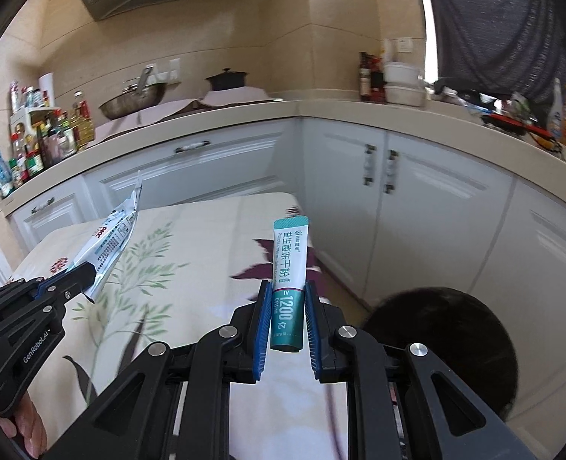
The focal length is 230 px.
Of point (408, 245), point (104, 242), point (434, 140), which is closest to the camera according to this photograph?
point (104, 242)

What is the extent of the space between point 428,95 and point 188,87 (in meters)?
1.184

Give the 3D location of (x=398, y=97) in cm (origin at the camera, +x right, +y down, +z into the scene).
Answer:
(48.5, -56.2, 77.4)

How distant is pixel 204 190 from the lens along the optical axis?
772 mm

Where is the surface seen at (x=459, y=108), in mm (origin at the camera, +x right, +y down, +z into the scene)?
(714, -497, 645)

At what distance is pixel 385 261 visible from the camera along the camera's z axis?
66.7cm

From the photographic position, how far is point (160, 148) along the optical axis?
627mm

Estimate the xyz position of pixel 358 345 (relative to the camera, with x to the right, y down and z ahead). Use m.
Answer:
(0.025, 0.038, 0.067)

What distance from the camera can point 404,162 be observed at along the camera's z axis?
49.5 centimetres

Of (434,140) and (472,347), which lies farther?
(434,140)

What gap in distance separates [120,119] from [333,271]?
1.077m

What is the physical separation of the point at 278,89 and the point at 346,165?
2.266ft

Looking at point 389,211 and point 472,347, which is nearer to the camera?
point 472,347

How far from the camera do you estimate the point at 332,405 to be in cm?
14.0

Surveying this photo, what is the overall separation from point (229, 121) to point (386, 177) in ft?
1.673

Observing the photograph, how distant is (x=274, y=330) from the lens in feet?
0.343

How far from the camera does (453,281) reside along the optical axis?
1.474 ft

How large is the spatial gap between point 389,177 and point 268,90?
0.972 m

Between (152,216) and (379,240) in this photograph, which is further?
(379,240)

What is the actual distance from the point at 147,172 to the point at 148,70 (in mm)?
332

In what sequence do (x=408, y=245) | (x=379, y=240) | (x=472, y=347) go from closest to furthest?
(x=472, y=347) → (x=408, y=245) → (x=379, y=240)

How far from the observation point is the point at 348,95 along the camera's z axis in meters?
0.895

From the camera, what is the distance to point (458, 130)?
318mm
